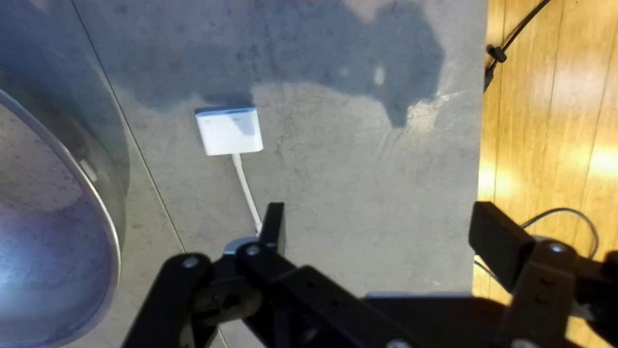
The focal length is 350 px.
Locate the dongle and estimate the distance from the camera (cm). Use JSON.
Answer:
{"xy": [231, 131], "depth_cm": 22.5}

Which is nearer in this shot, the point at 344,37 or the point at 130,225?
the point at 344,37

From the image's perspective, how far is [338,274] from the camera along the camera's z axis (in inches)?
11.29

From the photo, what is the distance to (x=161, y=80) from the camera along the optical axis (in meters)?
0.218

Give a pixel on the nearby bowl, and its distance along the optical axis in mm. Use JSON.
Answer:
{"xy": [49, 232], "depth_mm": 262}

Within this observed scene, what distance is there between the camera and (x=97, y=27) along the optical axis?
0.205 metres

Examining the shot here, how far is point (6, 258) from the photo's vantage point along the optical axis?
10.47 inches

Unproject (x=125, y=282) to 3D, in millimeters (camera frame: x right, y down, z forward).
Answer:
(-155, 89, 296)

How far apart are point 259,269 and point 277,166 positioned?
0.142 metres

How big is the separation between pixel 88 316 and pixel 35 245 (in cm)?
10.1

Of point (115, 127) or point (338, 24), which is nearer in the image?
point (338, 24)

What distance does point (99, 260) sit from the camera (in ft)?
0.805

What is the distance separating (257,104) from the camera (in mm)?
223

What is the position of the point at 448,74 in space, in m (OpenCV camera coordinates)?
(0.082, -0.060, 0.211)

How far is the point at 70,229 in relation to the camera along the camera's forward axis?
10.22 inches

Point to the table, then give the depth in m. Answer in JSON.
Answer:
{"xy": [362, 183], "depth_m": 0.247}

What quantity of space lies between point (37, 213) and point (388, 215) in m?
0.256

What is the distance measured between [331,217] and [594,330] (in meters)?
0.166

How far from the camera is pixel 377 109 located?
0.222m

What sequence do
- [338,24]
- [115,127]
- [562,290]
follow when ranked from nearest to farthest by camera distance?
[562,290] → [338,24] → [115,127]
